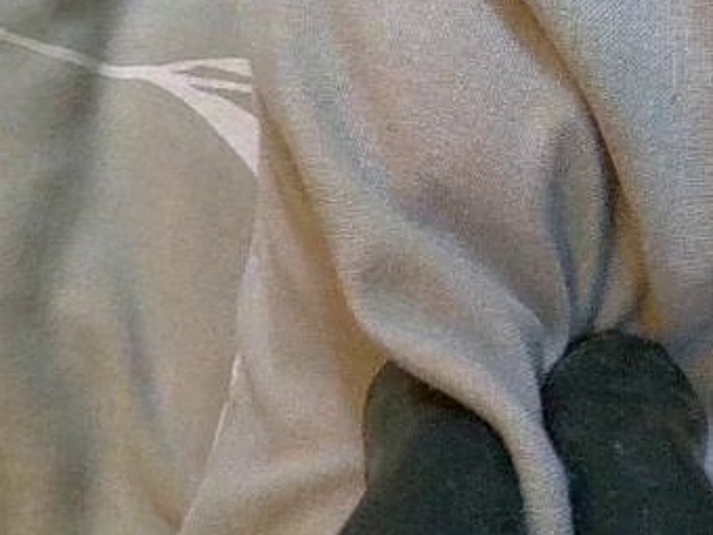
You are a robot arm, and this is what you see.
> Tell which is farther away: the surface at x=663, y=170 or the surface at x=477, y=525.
the surface at x=663, y=170
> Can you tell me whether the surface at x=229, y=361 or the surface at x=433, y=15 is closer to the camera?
the surface at x=433, y=15
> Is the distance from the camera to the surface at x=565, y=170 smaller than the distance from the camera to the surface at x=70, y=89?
yes
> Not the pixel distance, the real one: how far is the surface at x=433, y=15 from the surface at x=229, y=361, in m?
0.08m
